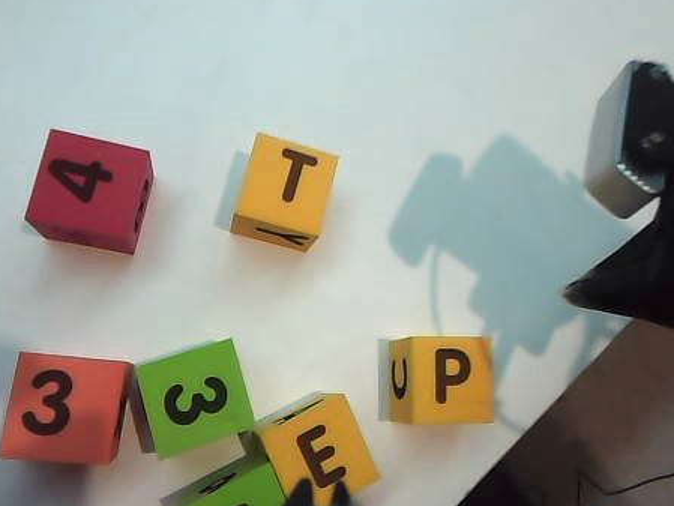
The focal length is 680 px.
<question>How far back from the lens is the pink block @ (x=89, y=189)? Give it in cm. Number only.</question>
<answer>37.1</answer>
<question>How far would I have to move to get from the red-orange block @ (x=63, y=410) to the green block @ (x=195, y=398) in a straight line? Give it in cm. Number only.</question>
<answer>6.2</answer>
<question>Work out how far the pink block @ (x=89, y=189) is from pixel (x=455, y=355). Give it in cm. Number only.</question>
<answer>22.2</answer>
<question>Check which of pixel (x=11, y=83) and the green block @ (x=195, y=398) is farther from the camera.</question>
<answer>pixel (x=11, y=83)</answer>
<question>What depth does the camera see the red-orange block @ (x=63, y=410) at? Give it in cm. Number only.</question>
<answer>35.1</answer>
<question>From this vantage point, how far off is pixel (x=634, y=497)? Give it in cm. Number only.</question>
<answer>122.2</answer>
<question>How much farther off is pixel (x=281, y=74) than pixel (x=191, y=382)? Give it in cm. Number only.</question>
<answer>9.4</answer>
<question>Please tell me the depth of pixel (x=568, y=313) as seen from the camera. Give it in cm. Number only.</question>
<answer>47.1</answer>
